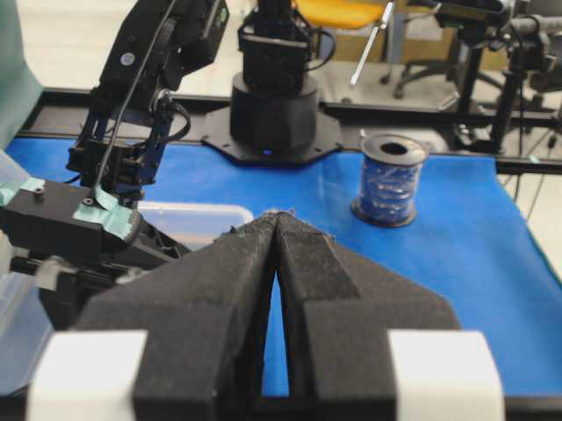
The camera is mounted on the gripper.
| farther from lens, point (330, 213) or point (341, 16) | Point (341, 16) |
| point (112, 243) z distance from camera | 31.9 cm |
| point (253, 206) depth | 64.2 cm |
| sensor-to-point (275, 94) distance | 70.6 cm |
